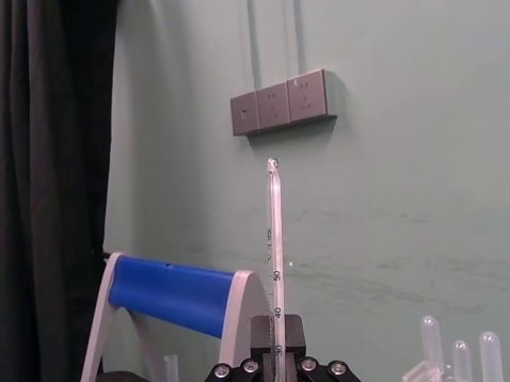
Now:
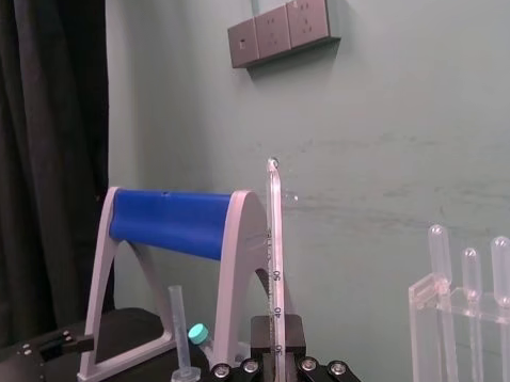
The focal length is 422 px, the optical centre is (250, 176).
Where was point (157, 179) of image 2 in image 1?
[153, 236]
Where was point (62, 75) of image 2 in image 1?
[69, 134]
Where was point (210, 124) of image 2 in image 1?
[209, 186]
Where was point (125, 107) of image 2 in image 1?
[125, 163]
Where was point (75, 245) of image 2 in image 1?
[68, 304]
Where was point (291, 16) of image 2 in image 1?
[291, 93]
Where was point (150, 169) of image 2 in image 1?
[147, 225]
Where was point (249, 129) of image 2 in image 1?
[246, 194]
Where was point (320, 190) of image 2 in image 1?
[315, 258]
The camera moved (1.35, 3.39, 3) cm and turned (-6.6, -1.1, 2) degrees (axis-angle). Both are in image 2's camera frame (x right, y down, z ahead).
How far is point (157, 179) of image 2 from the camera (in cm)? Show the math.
In image 1: (153, 236)
Lens distortion: small
Corrected for the turn = (153, 236) rotated by (6.6, 1.1, -2) degrees = (164, 190)
Shift in y = 190 − 179 = 11 px
Pixels from centre = 190 − 176 = 14 px
Depth = (focal length × move down − pixels from centre × move ahead) / shift = (422 × 3.39 − 14 × 3) / 11 = (1430.58 − 42) / 11 = 1388.58 / 11 = 126.2 cm
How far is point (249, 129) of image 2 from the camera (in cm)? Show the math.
In image 1: (246, 194)
Lens distortion: small
Corrected for the turn = (246, 194) rotated by (6.6, 1.1, -2) degrees = (254, 145)
Shift in y = 145 − 129 = 16 px
Pixels from centre = 145 − 176 = -31 px
Depth = (focal length × move down − pixels from centre × move ahead) / shift = (422 × 3.39 − (-31) × 3) / 16 = (1430.58 − (-93)) / 16 = 1523.58 / 16 = 95.2 cm
